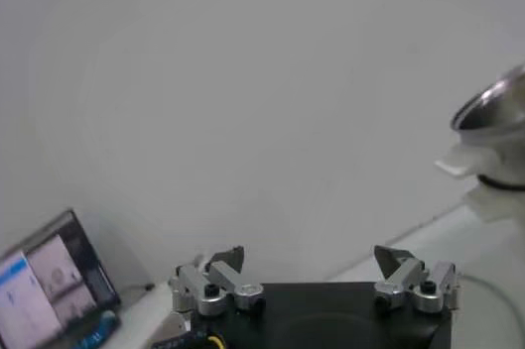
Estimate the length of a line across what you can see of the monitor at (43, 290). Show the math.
True size: about 23.7 cm
Edges: (18, 245), (66, 330)
Size in pixels = sqrt((66 - 18)^2 + (330 - 245)^2) = 98 px
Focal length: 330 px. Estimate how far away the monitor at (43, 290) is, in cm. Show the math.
Depth = focal length * true size / size in pixels = 330 * 23.7 / 98 = 79.8 cm
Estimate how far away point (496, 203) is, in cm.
34.8
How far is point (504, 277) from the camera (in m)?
0.439
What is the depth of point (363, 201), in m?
0.719
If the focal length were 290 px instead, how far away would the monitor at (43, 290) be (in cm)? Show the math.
Depth = focal length * true size / size in pixels = 290 * 23.7 / 98 = 70.1 cm
